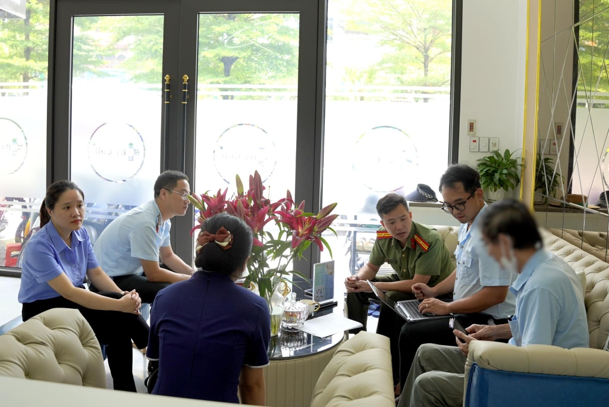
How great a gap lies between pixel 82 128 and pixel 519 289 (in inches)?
149

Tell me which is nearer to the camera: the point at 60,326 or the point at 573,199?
the point at 60,326

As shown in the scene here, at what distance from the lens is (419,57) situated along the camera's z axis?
380 cm

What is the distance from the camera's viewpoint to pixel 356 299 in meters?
2.62

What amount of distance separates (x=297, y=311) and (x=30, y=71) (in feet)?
11.3

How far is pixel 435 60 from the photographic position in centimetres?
378

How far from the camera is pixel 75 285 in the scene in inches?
89.2

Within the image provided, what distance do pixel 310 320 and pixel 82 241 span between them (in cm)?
103

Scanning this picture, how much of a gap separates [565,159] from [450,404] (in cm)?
112

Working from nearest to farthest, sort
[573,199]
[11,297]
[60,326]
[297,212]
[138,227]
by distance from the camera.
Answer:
1. [60,326]
2. [297,212]
3. [573,199]
4. [138,227]
5. [11,297]

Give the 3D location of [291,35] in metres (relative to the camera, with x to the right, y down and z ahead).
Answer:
(-0.10, -1.23, 3.87)

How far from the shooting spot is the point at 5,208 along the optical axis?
4355 millimetres

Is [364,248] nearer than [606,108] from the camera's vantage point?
No

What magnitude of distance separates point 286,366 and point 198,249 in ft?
2.31

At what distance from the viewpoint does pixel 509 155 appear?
3.47m

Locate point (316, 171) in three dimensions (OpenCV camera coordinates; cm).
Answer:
(8, -24, 388)

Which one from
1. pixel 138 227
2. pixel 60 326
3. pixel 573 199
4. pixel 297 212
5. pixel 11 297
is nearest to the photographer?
pixel 60 326

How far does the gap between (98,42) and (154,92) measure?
61 centimetres

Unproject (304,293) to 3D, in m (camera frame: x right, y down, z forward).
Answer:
(0.00, 0.42, 2.48)

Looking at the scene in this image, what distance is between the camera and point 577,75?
199 centimetres

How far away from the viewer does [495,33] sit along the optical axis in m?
3.62

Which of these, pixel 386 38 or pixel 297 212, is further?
pixel 386 38

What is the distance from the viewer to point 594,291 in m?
1.79
